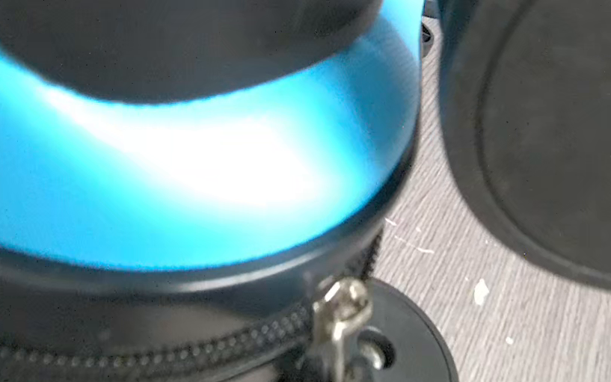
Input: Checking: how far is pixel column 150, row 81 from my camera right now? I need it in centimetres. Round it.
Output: Roughly 6 cm.
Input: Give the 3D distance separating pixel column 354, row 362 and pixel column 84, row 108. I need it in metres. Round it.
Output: Roughly 0.06 m.
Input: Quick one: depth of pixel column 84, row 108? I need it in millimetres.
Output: Roughly 64 mm.
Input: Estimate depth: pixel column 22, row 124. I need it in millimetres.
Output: Roughly 63 mm.
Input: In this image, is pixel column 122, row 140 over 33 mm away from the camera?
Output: Yep.
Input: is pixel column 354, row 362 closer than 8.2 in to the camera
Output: Yep.
